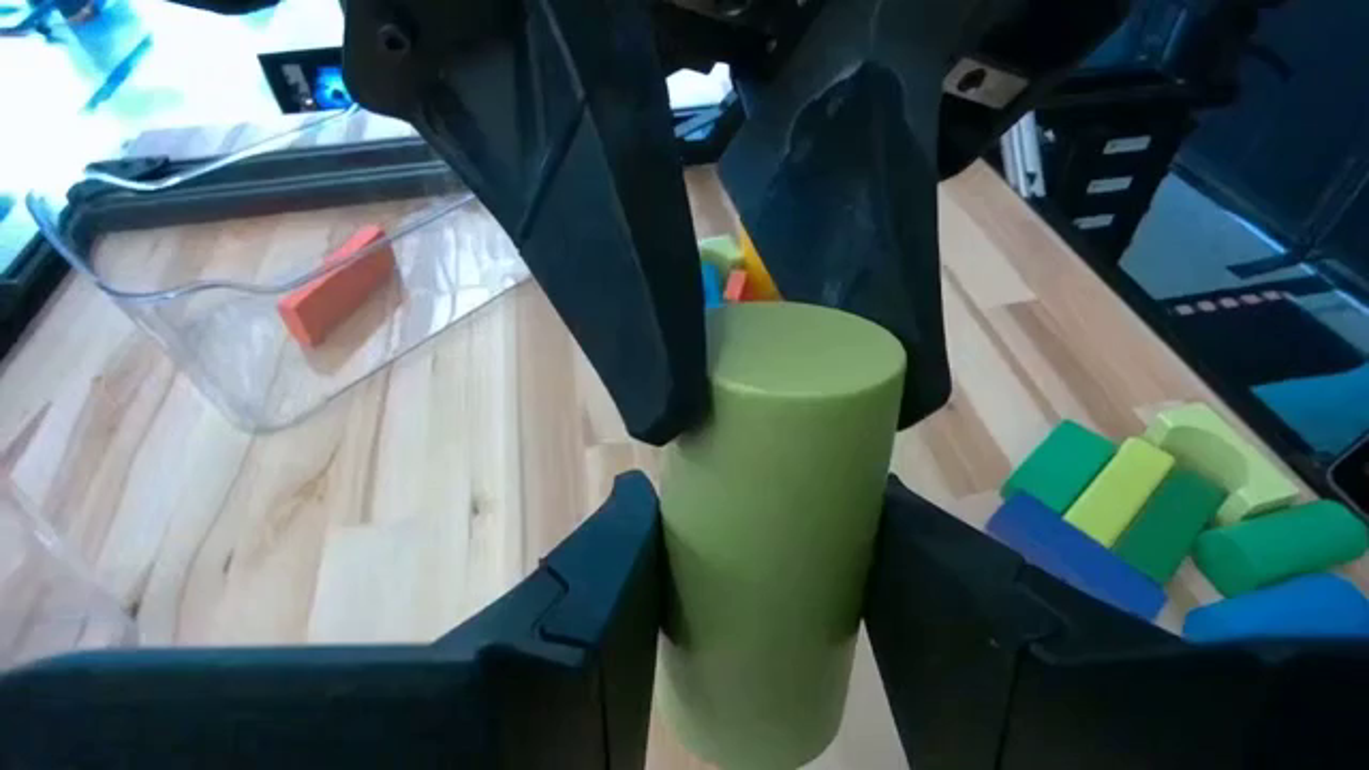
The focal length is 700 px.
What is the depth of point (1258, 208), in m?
1.987
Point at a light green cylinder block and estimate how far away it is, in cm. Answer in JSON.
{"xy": [773, 484], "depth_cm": 7.8}
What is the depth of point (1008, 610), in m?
0.064
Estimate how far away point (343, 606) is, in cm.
31.7
